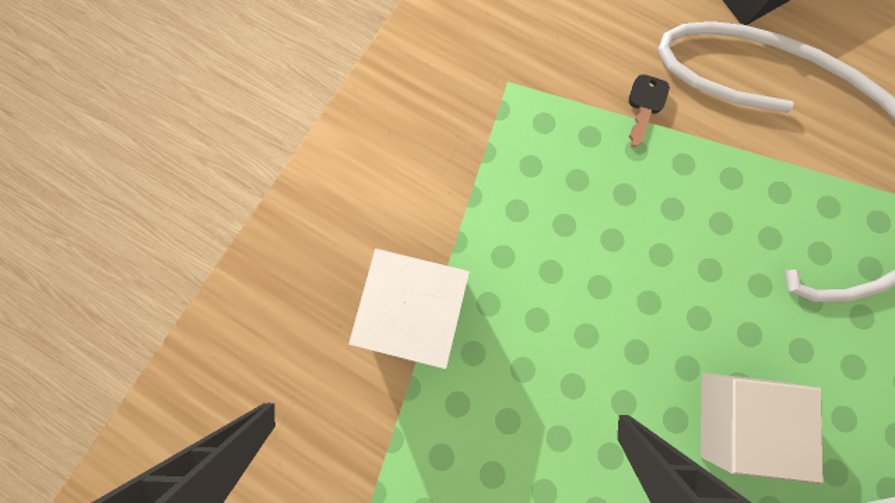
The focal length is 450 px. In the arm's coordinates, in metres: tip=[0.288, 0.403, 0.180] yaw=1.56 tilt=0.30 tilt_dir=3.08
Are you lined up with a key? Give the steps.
Key: at (646, 104)
Going straight down, the gripper lands at: (447, 381)
Error right in the image ≈ 0.099 m
Error up in the image ≈ 0.144 m
Image right, in the arm's axes = (cos(yaw), sin(yaw)) = (cos(1.56), sin(1.56)) = (0.011, 1.000)
Image up, in the arm's axes = (-sin(yaw), cos(yaw)) = (-1.000, 0.011)
Move = error right × image right + error up × image up = 0.099 × (0.011, 1.000) + 0.144 × (-1.000, 0.011) = (-0.143, 0.101) m
Target = tip + move = (0.288, 0.403) + (-0.143, 0.101) = (0.145, 0.504) m
Length of the move = √((-0.143)² + 0.101²) = 0.175 m
Lined up (within 0.02 m)? 0.175 ≥ 0.02, so no
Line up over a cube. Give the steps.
Cube: at (410, 308)
Going straight down, the gripper lands at: (447, 381)
Error right in the image ≈ -0.015 m
Error up in the image ≈ 0.033 m
Image right, in the arm's axes = (cos(yaw), sin(yaw)) = (cos(1.56), sin(1.56)) = (0.011, 1.000)
Image up, in the arm's axes = (-sin(yaw), cos(yaw)) = (-1.000, 0.011)
Move = error right × image right + error up × image up = -0.015 × (0.011, 1.000) + 0.033 × (-1.000, 0.011) = (-0.033, -0.015) m
Target = tip + move = (0.288, 0.403) + (-0.033, -0.015) = (0.255, 0.388) m
Length of the move = √((-0.033)² + (-0.015)²) = 0.036 m
Lined up to begin with (within 0.02 m)? 0.036 ≥ 0.02, so no
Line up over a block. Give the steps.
Block: at (762, 428)
Going straight down, the gripper lands at: (447, 381)
Error right in the image ≈ 0.132 m
Error up in the image ≈ -0.012 m
Image right, in the arm's axes = (cos(yaw), sin(yaw)) = (cos(1.56), sin(1.56)) = (0.011, 1.000)
Image up, in the arm's axes = (-sin(yaw), cos(yaw)) = (-1.000, 0.011)
Move = error right × image right + error up × image up = 0.132 × (0.011, 1.000) + (-0.012) × (-1.000, 0.011) = (0.013, 0.132) m
Target = tip + move = (0.288, 0.403) + (0.013, 0.132) = (0.301, 0.535) m
Length of the move = √(0.013² + 0.132²) = 0.133 m
Lined up to begin with (within 0.02 m)? 0.133 ≥ 0.02, so no
